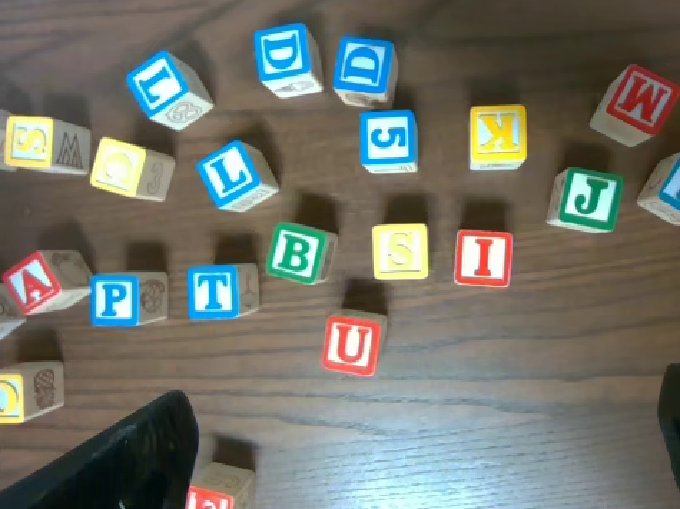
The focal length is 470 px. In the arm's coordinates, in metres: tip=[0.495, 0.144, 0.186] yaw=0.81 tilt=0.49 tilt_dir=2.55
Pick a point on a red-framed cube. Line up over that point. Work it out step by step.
Red-framed cube: at (484, 246)
Spot straight below the gripper: (441, 322)
Offset right in the picture ≈ 0.024 m
Offset up in the picture ≈ 0.044 m
Picture right, in the arm's axes = (cos(yaw), sin(yaw)) = (cos(0.81), sin(0.81)) = (0.689, 0.724)
Picture up, in the arm's axes = (-sin(yaw), cos(yaw)) = (-0.724, 0.689)
Move = offset right × picture right + offset up × picture up = 0.024 × (0.689, 0.724) + 0.044 × (-0.724, 0.689) = (-0.015, 0.048) m
New position = tip + move = (0.495, 0.144) + (-0.015, 0.048) = (0.480, 0.192) m
Length of the move = √((-0.015)² + 0.048²) = 0.050 m
Lined up already (within 0.02 m)? 0.050 ≥ 0.02, so no
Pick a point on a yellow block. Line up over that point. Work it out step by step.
Yellow block: at (398, 239)
Spot straight below the gripper: (441, 322)
Offset right in the picture ≈ -0.022 m
Offset up in the picture ≈ 0.048 m
Picture right, in the arm's axes = (cos(yaw), sin(yaw)) = (cos(0.81), sin(0.81)) = (0.689, 0.724)
Picture up, in the arm's axes = (-sin(yaw), cos(yaw)) = (-0.724, 0.689)
Move = offset right × picture right + offset up × picture up = -0.022 × (0.689, 0.724) + 0.048 × (-0.724, 0.689) = (-0.050, 0.017) m
New position = tip + move = (0.495, 0.144) + (-0.050, 0.017) = (0.445, 0.161) m
Length of the move = √((-0.050)² + 0.017²) = 0.053 m
Lined up already (within 0.02 m)? 0.053 ≥ 0.02, so no
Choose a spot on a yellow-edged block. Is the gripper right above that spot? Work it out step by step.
Yellow-edged block: at (497, 120)
Spot straight below the gripper: (441, 322)
Offset right in the picture ≈ 0.031 m
Offset up in the picture ≈ 0.112 m
Picture right, in the arm's axes = (cos(yaw), sin(yaw)) = (cos(0.81), sin(0.81)) = (0.689, 0.724)
Picture up, in the arm's axes = (-sin(yaw), cos(yaw)) = (-0.724, 0.689)
Move = offset right × picture right + offset up × picture up = 0.031 × (0.689, 0.724) + 0.112 × (-0.724, 0.689) = (-0.060, 0.100) m
New position = tip + move = (0.495, 0.144) + (-0.060, 0.100) = (0.435, 0.244) m
Length of the move = √((-0.060)² + 0.100²) = 0.117 m
Lined up (within 0.02 m)? 0.117 ≥ 0.02, so no
